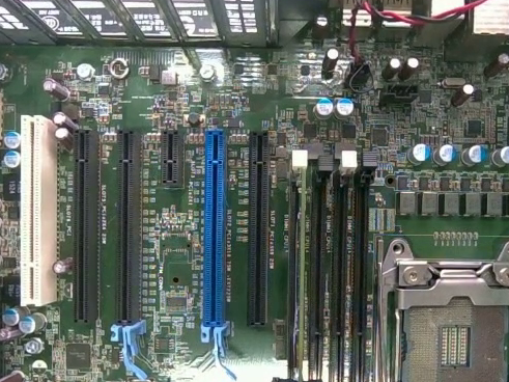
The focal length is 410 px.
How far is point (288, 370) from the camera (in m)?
0.198
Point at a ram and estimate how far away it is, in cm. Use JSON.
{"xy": [302, 267], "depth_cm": 19.1}
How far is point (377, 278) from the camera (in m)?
0.196
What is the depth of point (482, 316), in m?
0.196
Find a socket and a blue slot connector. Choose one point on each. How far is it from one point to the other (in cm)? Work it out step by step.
Socket: at (458, 345), depth ~ 19.7 cm
Blue slot connector: at (214, 229), depth ~ 19.1 cm
Gap across the image ~ 13.0 cm
Depth gap = 19.7 - 19.1 = 0.6 cm
Straight-line distance = sqrt(gap across the image**2 + depth gap**2) = sqrt(13.0**2 + 0.6**2) = 13.0 cm
